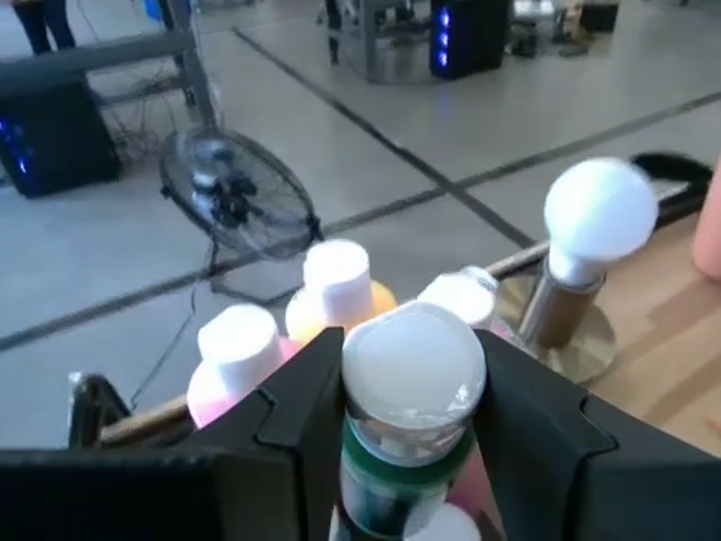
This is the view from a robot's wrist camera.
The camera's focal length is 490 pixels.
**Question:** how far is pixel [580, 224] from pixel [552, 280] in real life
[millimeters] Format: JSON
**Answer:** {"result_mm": 50}

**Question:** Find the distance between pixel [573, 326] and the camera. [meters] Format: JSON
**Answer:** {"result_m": 0.325}

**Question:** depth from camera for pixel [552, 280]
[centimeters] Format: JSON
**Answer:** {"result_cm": 30.4}

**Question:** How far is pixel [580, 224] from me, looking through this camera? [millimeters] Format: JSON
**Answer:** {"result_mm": 265}

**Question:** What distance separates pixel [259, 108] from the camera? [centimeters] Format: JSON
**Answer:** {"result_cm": 309.7}

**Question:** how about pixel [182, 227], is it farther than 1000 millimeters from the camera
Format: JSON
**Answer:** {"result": true}

